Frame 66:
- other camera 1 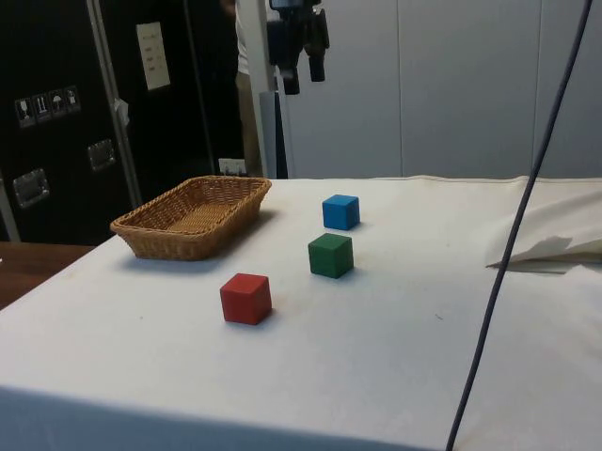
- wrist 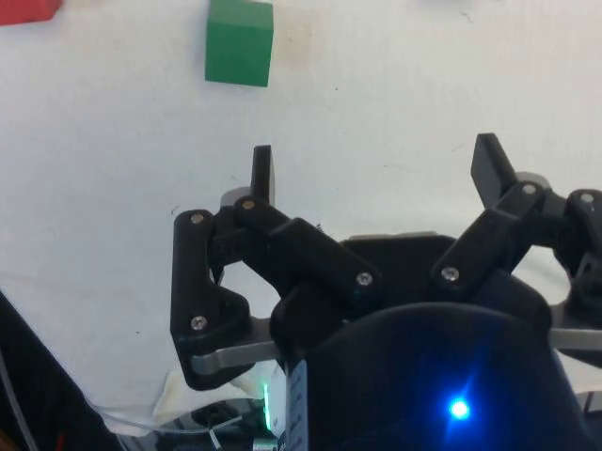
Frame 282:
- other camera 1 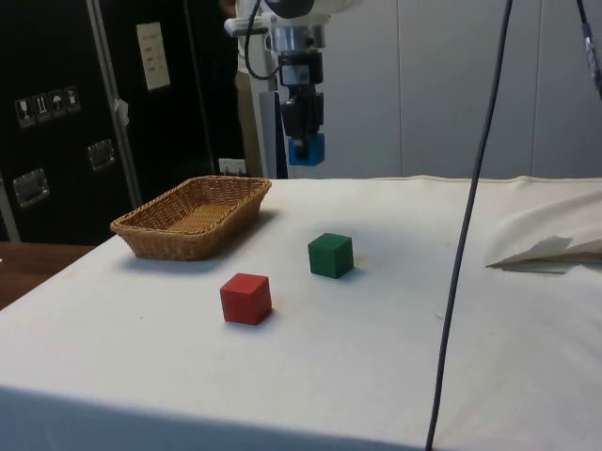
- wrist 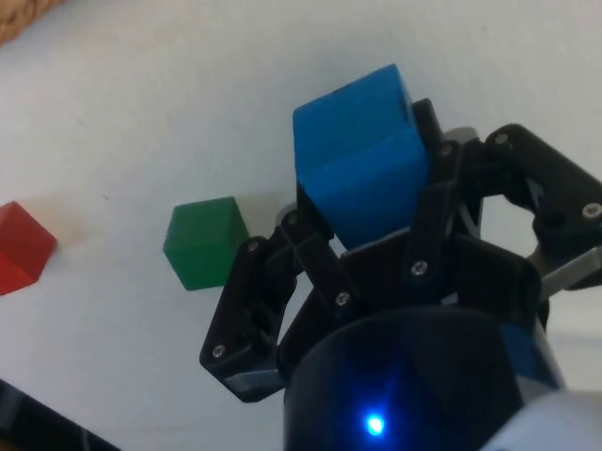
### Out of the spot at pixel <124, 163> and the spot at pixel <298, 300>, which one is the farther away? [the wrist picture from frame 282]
the spot at pixel <298, 300>

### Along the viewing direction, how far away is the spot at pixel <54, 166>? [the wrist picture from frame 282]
approx. 43.6 centimeters

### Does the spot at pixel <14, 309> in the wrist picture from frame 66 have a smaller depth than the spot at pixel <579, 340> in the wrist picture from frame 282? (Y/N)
N

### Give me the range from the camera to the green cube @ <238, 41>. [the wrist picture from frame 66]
approx. 43.4 centimeters

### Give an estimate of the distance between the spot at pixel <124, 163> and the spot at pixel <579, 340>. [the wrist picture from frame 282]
approx. 45.5 centimeters

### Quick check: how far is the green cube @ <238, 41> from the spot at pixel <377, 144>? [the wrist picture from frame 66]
approx. 18.5 centimeters

